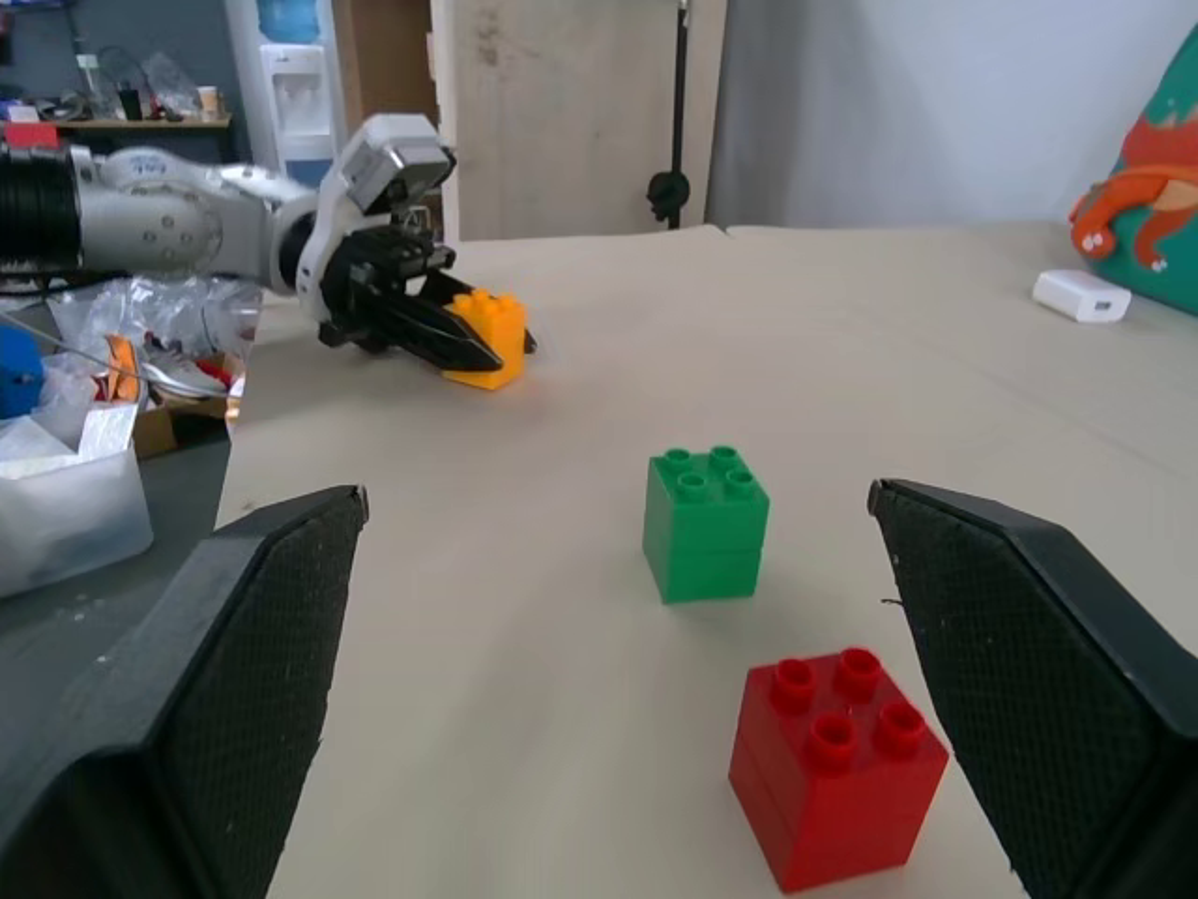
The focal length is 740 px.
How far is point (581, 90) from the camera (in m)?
1.09
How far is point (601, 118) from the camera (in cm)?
111.9
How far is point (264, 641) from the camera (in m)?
0.07
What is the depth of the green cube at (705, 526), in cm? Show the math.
Actual size ~ 4.8 cm
Edges: (705, 454), (705, 598)
Size in the image = 598 - 454 = 144 px
Depth = focal length * actual size / size in the image = 740 * 4.8 / 144 = 24.7 cm
